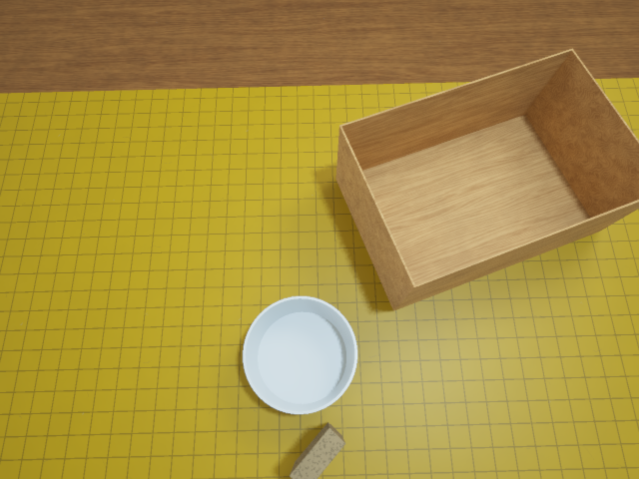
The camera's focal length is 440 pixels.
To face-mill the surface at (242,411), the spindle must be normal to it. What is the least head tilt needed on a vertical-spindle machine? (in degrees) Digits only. 0
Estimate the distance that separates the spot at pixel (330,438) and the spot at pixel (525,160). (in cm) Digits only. 54.1
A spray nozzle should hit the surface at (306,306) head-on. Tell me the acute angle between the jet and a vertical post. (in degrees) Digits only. 81
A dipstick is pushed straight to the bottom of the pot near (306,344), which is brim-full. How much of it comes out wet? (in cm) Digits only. 6.0
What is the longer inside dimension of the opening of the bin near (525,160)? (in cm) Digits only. 34.9
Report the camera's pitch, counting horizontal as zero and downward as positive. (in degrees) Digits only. 71
